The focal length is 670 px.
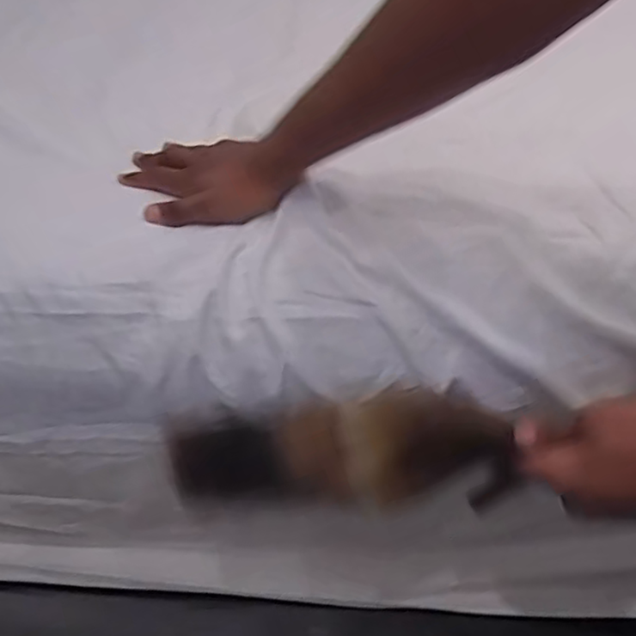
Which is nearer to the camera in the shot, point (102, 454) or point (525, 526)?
point (102, 454)

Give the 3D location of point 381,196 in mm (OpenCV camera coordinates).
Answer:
(50, -96, 524)

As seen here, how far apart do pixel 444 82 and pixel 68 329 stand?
300 millimetres

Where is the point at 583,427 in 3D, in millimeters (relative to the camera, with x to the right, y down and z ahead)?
(155, 64, 391)

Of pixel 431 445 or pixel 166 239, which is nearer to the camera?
pixel 431 445

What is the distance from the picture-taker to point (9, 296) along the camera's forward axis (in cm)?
46.6

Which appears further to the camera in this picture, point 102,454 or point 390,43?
point 102,454

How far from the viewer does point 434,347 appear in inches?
17.99

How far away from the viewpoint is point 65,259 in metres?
0.476

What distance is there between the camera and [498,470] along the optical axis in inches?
17.62

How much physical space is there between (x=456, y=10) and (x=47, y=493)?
0.505 m

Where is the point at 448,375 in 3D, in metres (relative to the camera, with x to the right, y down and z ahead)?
(0.089, 0.039, 0.457)

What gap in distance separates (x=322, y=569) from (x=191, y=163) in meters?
0.378

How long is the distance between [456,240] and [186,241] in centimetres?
19.9

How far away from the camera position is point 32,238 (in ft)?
1.624

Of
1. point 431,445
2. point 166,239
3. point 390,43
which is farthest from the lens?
point 166,239

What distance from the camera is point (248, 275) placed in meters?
0.471

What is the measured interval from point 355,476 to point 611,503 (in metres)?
0.157

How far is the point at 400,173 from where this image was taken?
0.558 m

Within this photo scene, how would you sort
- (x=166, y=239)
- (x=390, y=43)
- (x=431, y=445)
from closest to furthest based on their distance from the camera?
(x=390, y=43) < (x=431, y=445) < (x=166, y=239)

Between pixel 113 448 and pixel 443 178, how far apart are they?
34.4 cm

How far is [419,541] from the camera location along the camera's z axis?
0.607 meters

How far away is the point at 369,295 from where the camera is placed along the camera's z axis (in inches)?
18.23
